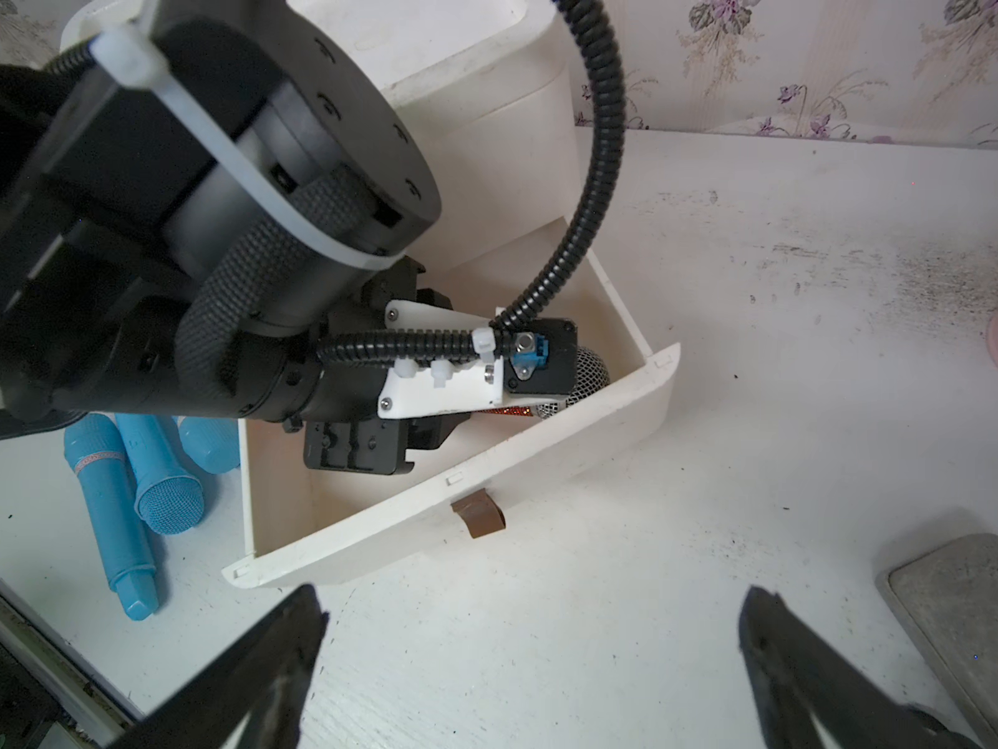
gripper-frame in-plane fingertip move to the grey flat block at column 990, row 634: Right: 256 mm, down: 135 mm.
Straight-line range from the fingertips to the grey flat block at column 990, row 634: 302 mm.
